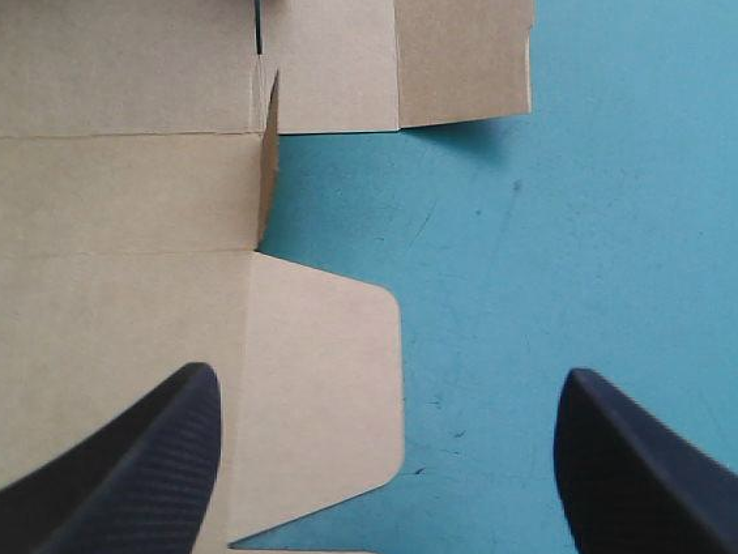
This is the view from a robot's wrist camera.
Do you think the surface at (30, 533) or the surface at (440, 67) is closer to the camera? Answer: the surface at (30, 533)
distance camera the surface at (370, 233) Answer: about 18 inches
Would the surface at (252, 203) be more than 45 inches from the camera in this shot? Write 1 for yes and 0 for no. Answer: 0
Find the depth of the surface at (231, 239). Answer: about 18 inches
